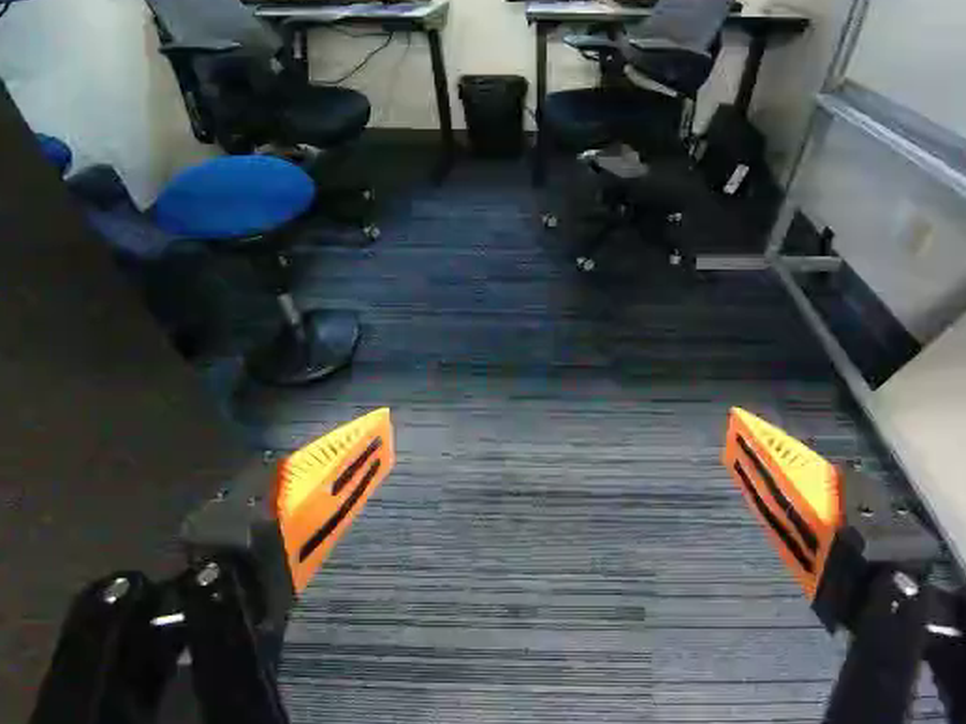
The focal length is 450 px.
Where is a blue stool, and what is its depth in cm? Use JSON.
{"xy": [238, 202], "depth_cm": 96.2}
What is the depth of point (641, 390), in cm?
129.0
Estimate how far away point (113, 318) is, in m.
0.480
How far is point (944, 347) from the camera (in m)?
1.057
